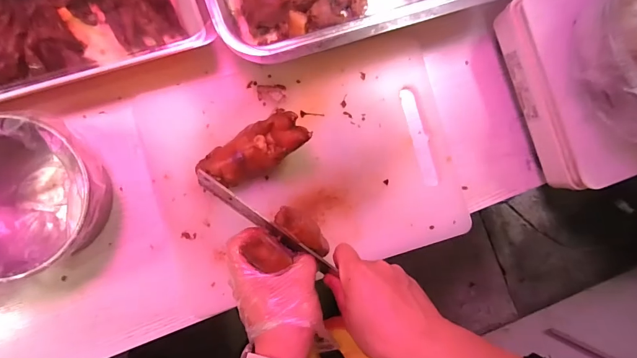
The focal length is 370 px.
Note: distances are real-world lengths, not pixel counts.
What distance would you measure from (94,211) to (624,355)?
135.6cm

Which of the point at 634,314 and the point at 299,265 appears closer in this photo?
the point at 299,265

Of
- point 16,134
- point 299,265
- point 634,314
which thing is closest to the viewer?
point 299,265

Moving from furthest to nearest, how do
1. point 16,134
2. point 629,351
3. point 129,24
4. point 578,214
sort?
1. point 578,214
2. point 629,351
3. point 129,24
4. point 16,134

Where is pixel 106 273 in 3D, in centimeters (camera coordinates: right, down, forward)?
(-27.7, 12.4, 48.3)

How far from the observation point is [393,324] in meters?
0.318

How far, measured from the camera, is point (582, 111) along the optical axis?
0.429 m

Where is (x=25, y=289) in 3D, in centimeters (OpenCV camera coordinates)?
(-37.4, 14.1, 47.1)

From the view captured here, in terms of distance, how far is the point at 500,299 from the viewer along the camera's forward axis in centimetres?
140.9

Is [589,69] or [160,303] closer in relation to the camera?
[589,69]

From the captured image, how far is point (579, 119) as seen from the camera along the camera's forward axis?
0.435 metres

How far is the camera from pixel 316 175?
1.666 ft

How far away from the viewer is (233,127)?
494 millimetres

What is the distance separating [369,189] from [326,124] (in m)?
0.107

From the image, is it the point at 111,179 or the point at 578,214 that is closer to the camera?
the point at 111,179

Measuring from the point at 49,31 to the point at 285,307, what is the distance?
1.417 feet

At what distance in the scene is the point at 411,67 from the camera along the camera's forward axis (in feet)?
1.739

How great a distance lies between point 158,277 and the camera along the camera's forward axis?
48.3cm

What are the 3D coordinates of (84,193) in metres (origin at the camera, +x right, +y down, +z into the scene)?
(-0.251, 0.016, 0.396)

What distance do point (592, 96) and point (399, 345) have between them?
347mm

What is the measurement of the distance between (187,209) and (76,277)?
16.9 cm

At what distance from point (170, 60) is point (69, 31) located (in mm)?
125

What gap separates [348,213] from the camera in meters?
0.507
